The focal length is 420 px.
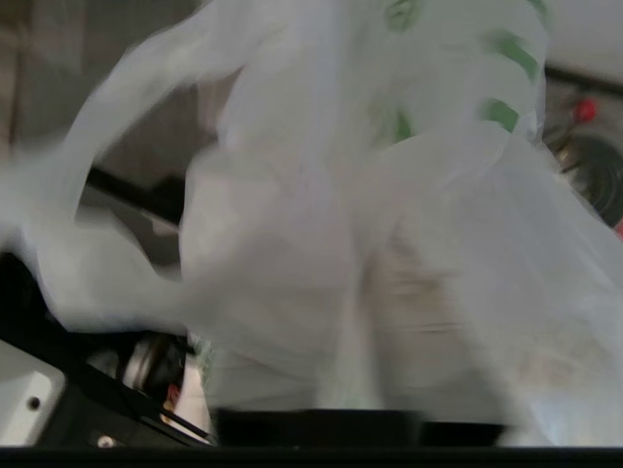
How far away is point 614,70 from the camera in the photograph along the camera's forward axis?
64.4 cm

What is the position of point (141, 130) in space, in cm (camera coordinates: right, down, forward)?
(-31.9, -19.3, 77.9)

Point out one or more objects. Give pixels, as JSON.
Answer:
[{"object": "steel bin", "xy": [595, 171]}]

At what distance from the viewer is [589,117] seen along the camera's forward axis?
2.160ft

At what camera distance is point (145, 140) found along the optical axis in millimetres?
773

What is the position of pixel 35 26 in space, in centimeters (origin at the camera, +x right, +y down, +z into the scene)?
(-50.5, -37.9, 74.8)

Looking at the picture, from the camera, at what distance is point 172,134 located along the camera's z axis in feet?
2.504

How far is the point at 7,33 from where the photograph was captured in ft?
2.392

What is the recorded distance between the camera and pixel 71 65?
76.9 cm

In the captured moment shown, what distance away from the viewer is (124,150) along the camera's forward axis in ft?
2.640

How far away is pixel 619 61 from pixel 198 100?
67.3cm

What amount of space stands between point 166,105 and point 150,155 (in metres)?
0.096

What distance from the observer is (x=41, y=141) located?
2.650 ft

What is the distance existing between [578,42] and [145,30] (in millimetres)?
712
